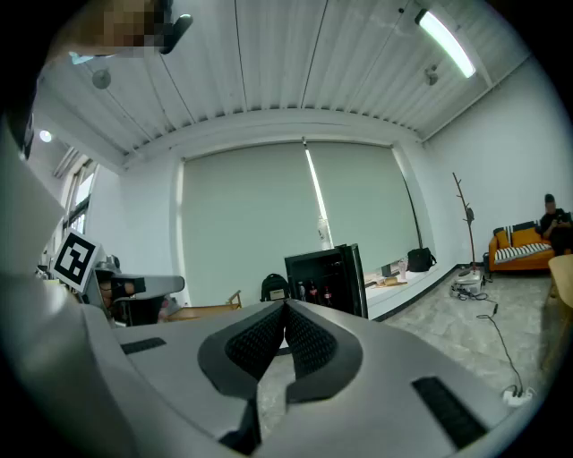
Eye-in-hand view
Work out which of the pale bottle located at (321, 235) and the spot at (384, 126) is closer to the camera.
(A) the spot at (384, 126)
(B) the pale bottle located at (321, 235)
(B)
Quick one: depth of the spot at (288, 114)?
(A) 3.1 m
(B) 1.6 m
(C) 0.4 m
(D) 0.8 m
(B)
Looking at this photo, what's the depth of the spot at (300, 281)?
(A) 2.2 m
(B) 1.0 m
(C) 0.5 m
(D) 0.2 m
(B)
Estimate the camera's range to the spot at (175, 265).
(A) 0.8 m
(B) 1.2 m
(B)
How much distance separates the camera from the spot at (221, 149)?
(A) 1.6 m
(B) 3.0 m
(A)
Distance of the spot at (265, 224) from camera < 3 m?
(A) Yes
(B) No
(A)
